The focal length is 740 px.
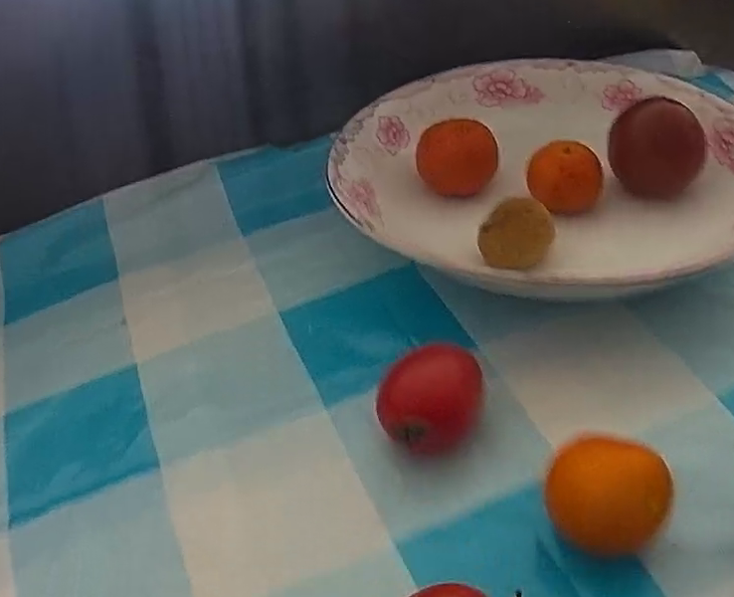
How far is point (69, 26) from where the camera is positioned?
0.970 ft

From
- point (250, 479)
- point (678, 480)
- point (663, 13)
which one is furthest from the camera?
point (663, 13)

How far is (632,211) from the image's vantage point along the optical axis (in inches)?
11.23

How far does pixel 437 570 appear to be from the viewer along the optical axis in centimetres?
18.3

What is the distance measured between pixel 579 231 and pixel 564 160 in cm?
2.8

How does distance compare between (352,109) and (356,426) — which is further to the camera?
(352,109)

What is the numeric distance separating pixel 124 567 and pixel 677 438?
168 millimetres

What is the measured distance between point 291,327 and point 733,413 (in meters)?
0.154

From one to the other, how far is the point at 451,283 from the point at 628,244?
0.069m

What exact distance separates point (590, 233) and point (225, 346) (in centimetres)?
14.4

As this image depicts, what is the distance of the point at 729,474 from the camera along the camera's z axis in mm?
190

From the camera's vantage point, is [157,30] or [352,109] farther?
[352,109]

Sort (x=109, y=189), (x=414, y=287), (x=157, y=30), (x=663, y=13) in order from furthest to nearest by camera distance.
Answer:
(x=663, y=13)
(x=109, y=189)
(x=157, y=30)
(x=414, y=287)

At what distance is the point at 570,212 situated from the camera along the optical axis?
0.284 meters

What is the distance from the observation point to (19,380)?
0.875 ft

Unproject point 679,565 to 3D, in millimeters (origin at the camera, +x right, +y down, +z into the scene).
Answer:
(81, 67, 171)

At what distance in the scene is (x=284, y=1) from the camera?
326 mm

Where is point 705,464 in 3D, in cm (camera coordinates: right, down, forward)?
(9.8, 4.5, 19.4)

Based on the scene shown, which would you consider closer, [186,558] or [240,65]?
[186,558]

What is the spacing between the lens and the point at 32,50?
29.5cm

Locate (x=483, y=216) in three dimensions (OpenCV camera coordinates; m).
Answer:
(0.046, -0.033, 0.293)

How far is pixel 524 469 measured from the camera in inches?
8.07

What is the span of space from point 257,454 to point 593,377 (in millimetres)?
109
